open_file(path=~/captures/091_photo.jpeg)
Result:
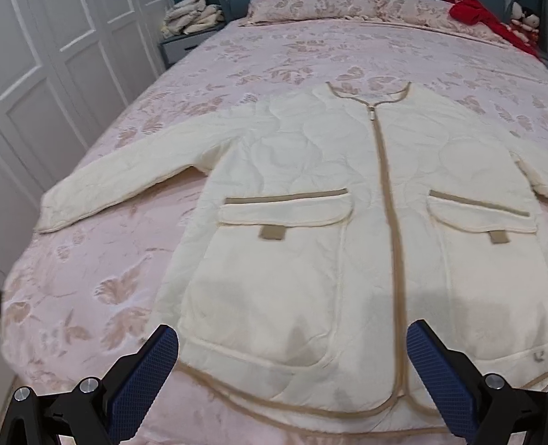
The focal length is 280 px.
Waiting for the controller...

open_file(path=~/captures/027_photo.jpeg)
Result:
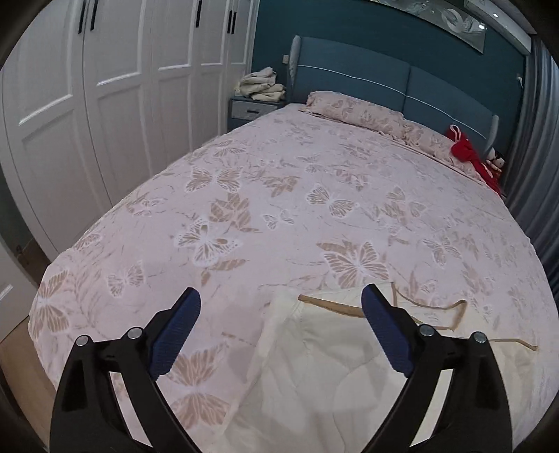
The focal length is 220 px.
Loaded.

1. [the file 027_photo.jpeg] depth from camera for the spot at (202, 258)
33.4 cm.
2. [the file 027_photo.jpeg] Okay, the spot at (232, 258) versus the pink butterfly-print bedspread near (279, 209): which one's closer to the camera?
The spot at (232, 258).
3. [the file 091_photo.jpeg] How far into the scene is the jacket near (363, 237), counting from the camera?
29.3 cm.
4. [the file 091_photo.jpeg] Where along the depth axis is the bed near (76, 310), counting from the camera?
31.0 cm.
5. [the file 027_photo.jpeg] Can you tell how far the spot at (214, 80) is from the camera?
129.8 cm.
